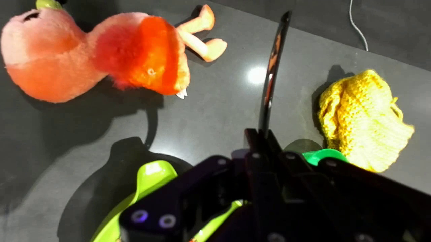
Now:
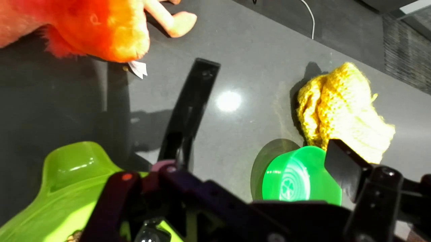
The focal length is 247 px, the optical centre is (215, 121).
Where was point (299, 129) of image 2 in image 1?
[320, 130]
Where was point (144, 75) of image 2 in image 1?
[184, 96]
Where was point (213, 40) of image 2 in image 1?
[241, 57]
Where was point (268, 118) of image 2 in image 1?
[290, 121]
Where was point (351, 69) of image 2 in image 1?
[372, 75]
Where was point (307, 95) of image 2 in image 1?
[328, 101]
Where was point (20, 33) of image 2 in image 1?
[98, 81]
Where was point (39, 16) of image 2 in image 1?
[113, 73]
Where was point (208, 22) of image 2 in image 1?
[236, 40]
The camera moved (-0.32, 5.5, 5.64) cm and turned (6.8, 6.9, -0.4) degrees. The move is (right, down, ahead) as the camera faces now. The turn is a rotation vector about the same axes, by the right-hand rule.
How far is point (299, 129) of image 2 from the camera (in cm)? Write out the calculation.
In image 1: (320, 130)
Lens distortion: small
Without the rotation = (320, 130) rotated by (-6.8, -6.9, 0.4) degrees = (287, 159)
Shift in y = 159 - 129 = 30 px
Pixels from centre = 159 - 121 = 38 px
Depth = (focal length * move down - pixels from centre * move ahead) / shift = (247 * 5.5 - 38 * 5.64) / 30 = (1358.5 - 214.32) / 30 = 1144.18 / 30 = 38.1 cm
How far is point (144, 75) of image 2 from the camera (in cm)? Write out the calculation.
In image 1: (184, 96)
Lens distortion: small
Without the rotation = (184, 96) rotated by (-6.8, -6.9, 0.4) degrees = (153, 125)
Shift in y = 125 - 75 = 50 px
Pixels from centre = 125 - 121 = 4 px
Depth = (focal length * move down - pixels from centre * move ahead) / shift = (247 * 5.5 - 4 * 5.64) / 50 = (1358.5 - 22.56) / 50 = 1335.94 / 50 = 26.7 cm
